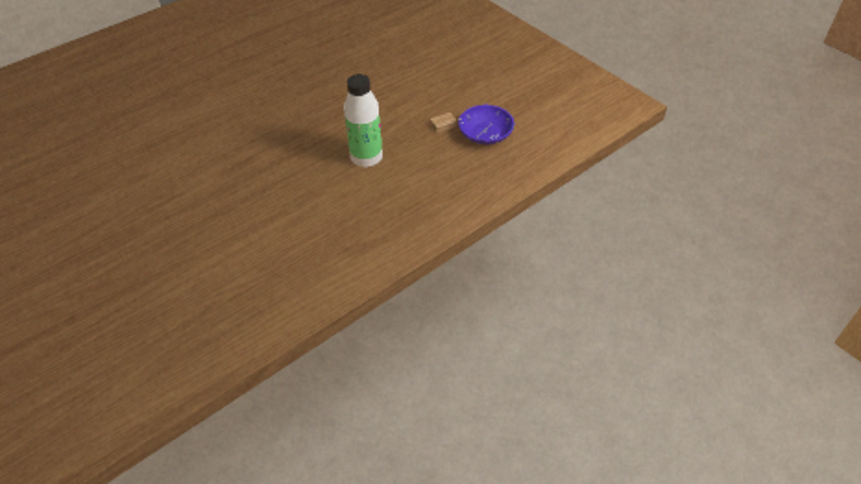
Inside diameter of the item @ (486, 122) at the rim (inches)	3.0
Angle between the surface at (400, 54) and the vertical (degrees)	90
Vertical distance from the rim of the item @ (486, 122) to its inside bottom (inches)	0.8
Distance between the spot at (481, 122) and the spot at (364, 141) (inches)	7.6
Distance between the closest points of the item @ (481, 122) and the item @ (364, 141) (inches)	4.6
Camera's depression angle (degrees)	50
